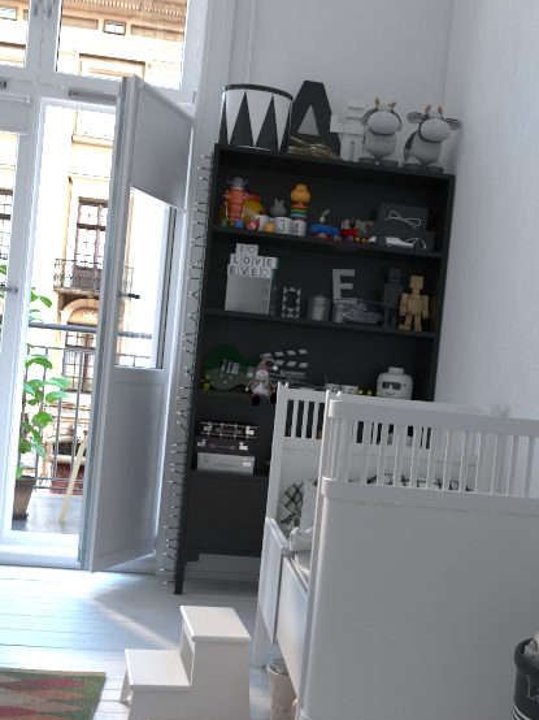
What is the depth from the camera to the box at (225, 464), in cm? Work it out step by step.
Edges: (197, 461), (253, 465)
Real size parallel to the image plane ≈ 22.1 cm
Apparent size = √((253 − 197)² + (465 − 461)²) = 56 px
Focal length ≈ 1150 px
Depth = focal length × real size / apparent size = 1150 × 22.1 / 56 = 453.8 cm
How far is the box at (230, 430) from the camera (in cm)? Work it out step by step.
Edges: (198, 428), (256, 432)
Real size parallel to the image plane ≈ 22.6 cm
Apparent size = √((256 − 198)² + (432 − 428)²) = 58 px
Depth = focal length × real size / apparent size = 1150 × 22.6 / 58 = 448.1 cm
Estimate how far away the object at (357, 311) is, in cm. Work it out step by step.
Edges: (330, 312), (384, 315)
Real size parallel to the image plane ≈ 21.1 cm
Apparent size = √((384 − 330)² + (315 − 312)²) = 54 px
Depth = focal length × real size / apparent size = 1150 × 21.1 / 54 = 449.4 cm
